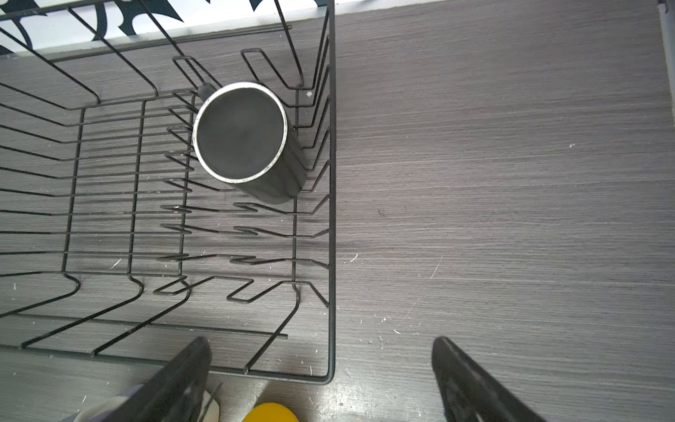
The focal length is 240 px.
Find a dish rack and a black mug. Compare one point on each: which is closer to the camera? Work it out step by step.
Dish rack: at (116, 208), depth: about 34.5 cm
Black mug: at (244, 138), depth: about 19.4 cm
Compare the depths: 19.4 < 34.5
Closer: black mug
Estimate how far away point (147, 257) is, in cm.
32.8
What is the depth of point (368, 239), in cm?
28.9
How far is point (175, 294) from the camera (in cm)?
29.6
